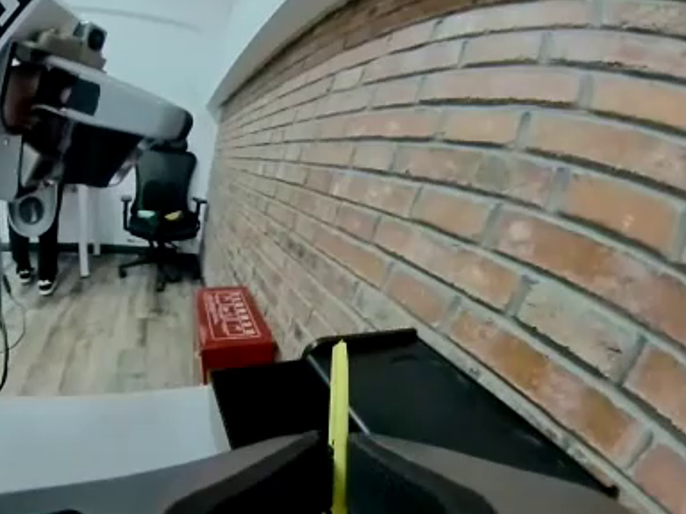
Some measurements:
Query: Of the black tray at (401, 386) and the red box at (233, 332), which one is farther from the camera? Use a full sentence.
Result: Of the red box at (233, 332) and the black tray at (401, 386), the one farther from the camera is the red box.
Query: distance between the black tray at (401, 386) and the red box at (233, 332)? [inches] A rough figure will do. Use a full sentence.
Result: The black tray at (401, 386) and the red box at (233, 332) sit about 24 inches from each other.
